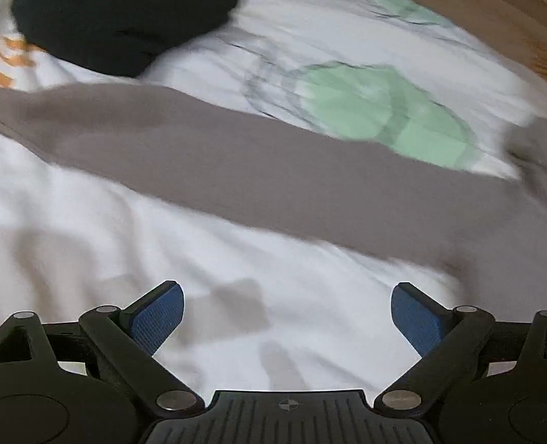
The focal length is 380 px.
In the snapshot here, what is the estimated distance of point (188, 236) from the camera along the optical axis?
0.249 m

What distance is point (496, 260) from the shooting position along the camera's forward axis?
286 mm

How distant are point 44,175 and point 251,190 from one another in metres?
0.159

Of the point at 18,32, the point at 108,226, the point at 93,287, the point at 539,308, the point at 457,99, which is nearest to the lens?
the point at 93,287

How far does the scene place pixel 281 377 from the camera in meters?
0.206

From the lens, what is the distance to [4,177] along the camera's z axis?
233 millimetres

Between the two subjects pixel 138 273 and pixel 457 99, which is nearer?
pixel 138 273

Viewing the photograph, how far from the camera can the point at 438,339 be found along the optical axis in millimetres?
97

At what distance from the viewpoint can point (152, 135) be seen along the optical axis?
289 mm

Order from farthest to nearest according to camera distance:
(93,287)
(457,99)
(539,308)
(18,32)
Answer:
1. (457,99)
2. (18,32)
3. (539,308)
4. (93,287)

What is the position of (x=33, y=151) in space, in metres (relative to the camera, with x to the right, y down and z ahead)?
(-0.192, -0.053, 0.254)

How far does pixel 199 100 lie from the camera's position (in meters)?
0.316

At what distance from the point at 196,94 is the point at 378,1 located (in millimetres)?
522

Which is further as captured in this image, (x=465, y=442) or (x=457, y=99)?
(x=457, y=99)

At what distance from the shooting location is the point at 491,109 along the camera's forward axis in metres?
0.498

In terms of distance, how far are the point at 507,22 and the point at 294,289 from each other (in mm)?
1012

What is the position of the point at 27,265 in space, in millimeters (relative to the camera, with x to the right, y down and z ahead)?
(-150, 29, 195)

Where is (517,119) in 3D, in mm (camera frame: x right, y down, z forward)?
(393, -161, 503)

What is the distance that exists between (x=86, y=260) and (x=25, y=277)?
4.2 cm

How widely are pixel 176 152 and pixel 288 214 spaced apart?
100 millimetres

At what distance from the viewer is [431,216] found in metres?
0.297

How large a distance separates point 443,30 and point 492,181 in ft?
1.439

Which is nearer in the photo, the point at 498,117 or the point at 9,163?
the point at 9,163
